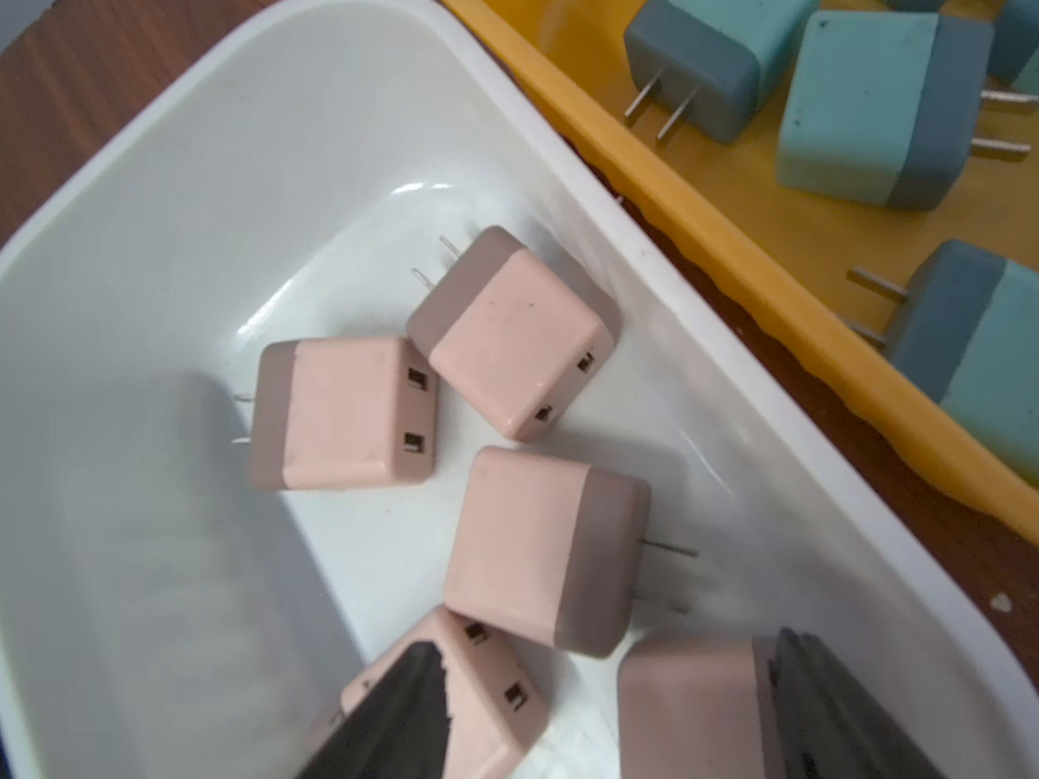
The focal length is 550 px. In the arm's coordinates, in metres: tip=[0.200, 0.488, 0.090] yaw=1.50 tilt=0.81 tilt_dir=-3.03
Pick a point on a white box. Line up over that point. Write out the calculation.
White box: pixel (62, 221)
Spot straight below the gripper: (626, 643)
Offset right in the picture ~ -0.140 m
Offset up in the picture ~ 0.094 m
Picture right, in the arm's axes = (cos(yaw), sin(yaw)) = (cos(1.50), sin(1.50)) = (0.071, 0.997)
Picture up, in the arm's axes = (-sin(yaw), cos(yaw)) = (-0.997, 0.071)
Move = offset right * picture right + offset up * picture up = -0.140 * (0.071, 0.997) + 0.094 * (-0.997, 0.071) = (-0.104, -0.133) m
New position = tip + move = (0.200, 0.488) + (-0.104, -0.133) = (0.096, 0.355) m
Length of the move = sqrt((-0.104)**2 + (-0.133)**2) = 0.169 m
Lined up before moving (within 0.02 m)? 0.169 >= 0.02, so no
